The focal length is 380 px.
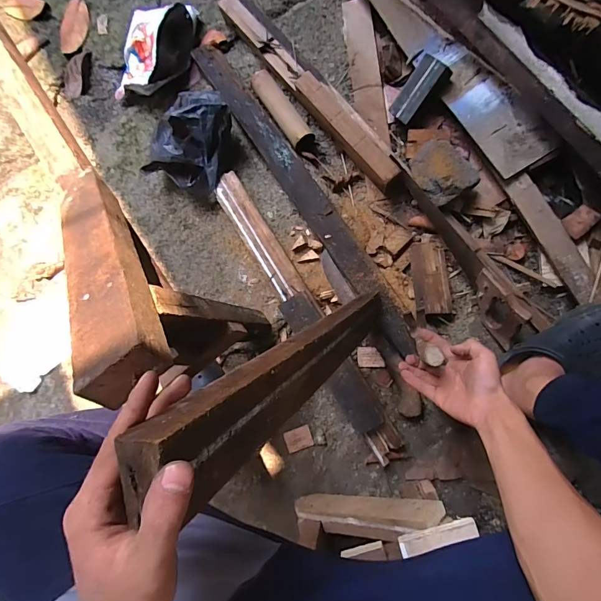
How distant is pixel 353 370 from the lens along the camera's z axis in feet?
2.241

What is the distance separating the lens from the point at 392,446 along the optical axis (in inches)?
27.28

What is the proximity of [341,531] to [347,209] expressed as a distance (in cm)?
59.9

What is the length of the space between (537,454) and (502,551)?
4.25 inches

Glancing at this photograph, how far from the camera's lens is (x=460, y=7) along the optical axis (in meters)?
0.650

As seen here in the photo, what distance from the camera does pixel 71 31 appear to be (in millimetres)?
933

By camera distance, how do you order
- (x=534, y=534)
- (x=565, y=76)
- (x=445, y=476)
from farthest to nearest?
(x=445, y=476)
(x=565, y=76)
(x=534, y=534)

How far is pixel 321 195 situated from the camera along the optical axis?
29.49 inches

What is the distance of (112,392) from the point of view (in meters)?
0.276

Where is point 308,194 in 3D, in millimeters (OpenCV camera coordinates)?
(17, -211, 751)

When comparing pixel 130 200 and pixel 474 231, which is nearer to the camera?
pixel 474 231

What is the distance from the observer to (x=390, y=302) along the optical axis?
2.318 feet

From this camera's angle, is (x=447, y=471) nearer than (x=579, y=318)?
No

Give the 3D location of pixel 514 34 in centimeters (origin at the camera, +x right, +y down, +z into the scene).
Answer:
(35.5, -44.0, 61.4)

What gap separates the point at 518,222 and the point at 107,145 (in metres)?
0.895

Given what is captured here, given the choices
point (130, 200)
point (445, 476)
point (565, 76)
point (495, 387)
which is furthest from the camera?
point (130, 200)

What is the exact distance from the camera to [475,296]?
71.2 cm

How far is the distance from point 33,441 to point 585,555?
47.6cm

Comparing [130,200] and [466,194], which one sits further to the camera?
[130,200]

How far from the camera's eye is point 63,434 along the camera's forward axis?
358 mm

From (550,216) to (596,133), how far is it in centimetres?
13.9

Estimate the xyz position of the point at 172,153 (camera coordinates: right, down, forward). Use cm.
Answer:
(-24.9, -28.8, 75.8)

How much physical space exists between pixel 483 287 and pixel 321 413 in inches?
15.70
